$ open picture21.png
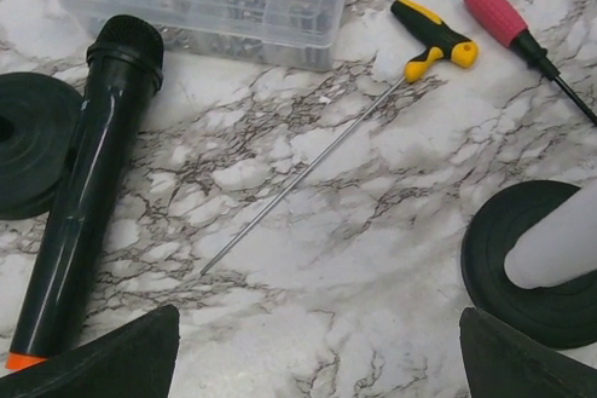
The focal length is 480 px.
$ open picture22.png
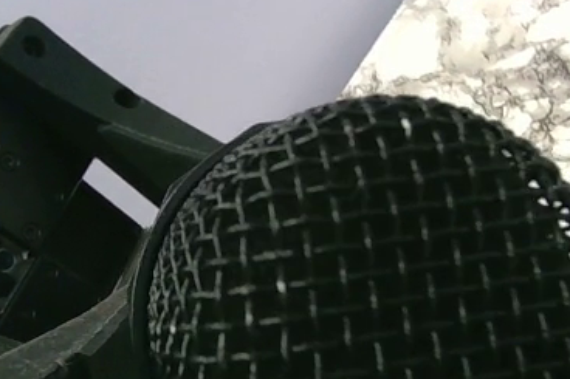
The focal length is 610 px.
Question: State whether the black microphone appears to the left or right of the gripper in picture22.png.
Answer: right

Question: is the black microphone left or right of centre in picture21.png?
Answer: left

